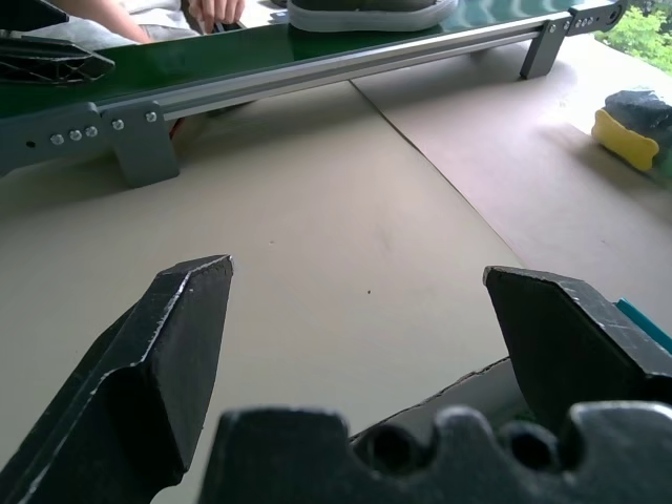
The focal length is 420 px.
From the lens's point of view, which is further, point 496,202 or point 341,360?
point 496,202

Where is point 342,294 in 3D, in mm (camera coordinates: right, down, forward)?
(7, 27, 265)

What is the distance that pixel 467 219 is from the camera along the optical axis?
31.8 cm

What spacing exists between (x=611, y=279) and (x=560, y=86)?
29.4 cm

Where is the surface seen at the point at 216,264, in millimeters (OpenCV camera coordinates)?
(-25, 3, 92)

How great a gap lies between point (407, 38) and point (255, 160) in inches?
6.84

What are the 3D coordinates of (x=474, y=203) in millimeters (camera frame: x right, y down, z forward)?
(114, -39, 332)

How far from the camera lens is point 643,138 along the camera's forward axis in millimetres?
352

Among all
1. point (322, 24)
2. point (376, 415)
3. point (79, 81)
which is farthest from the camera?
point (322, 24)

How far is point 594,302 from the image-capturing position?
0.071 m

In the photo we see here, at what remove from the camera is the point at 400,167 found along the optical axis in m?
0.360

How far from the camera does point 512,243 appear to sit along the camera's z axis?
30.2 cm

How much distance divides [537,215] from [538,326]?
0.901 ft

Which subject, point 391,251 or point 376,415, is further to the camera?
point 391,251

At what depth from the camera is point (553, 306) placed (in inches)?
3.00

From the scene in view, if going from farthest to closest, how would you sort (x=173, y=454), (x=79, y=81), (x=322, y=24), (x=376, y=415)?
(x=322, y=24) → (x=79, y=81) → (x=376, y=415) → (x=173, y=454)

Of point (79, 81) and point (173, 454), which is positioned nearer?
point (173, 454)

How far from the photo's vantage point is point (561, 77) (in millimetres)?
490

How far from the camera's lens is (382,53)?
0.347 meters

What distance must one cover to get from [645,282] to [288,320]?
0.241 m

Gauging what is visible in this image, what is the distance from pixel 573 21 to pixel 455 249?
34.4 centimetres

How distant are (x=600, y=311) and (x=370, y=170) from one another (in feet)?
0.976

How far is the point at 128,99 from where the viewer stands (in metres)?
0.270
